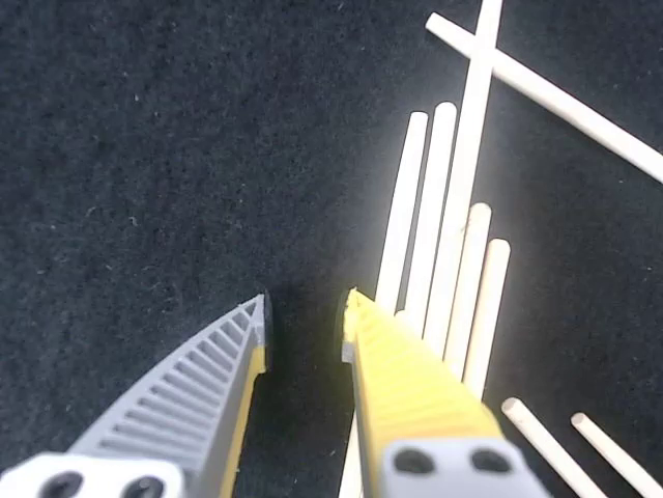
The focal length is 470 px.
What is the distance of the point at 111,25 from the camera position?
12.0 centimetres

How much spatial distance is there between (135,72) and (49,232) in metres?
0.046

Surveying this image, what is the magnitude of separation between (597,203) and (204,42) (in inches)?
4.51

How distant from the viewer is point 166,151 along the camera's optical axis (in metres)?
0.121

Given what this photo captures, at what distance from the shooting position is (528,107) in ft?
0.423

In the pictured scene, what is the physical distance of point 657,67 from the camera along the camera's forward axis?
132 millimetres

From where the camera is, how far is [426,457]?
7.6cm

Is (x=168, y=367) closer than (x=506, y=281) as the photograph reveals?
Yes

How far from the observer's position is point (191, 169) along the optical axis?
0.399ft

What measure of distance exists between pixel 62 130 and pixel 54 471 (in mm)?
84

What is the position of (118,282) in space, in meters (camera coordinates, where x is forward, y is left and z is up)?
(0.120, 0.051, -0.010)

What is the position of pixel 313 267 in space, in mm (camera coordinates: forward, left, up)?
(125, 2, -7)

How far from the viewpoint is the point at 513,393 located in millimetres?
130

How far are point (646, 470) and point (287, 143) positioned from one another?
0.453 feet

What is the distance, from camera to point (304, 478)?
0.126 meters

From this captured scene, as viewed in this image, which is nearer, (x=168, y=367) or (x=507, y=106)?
(x=168, y=367)

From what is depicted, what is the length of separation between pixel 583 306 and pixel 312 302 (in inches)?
2.98

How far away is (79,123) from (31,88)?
14mm

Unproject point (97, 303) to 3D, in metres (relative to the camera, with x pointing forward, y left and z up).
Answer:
(0.120, 0.056, -0.015)

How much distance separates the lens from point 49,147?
119 mm
